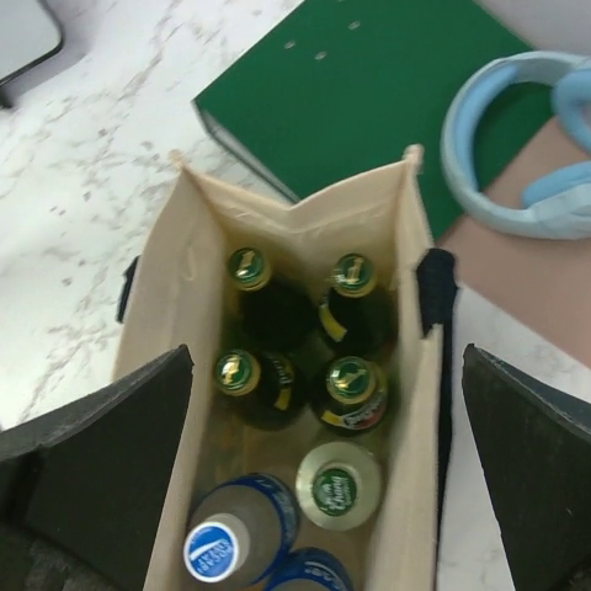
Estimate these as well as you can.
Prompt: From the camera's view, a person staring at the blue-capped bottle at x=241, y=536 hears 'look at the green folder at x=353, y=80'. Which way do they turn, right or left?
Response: right

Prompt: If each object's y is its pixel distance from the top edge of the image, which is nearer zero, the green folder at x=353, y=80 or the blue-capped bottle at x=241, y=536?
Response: the green folder

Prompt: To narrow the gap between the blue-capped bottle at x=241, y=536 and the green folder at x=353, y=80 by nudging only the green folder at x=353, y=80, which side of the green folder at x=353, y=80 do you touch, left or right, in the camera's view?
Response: right

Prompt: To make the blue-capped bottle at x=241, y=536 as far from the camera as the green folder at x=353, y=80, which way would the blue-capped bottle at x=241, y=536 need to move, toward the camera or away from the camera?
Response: away from the camera

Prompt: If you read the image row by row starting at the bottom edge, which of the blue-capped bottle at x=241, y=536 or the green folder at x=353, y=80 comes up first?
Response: the blue-capped bottle

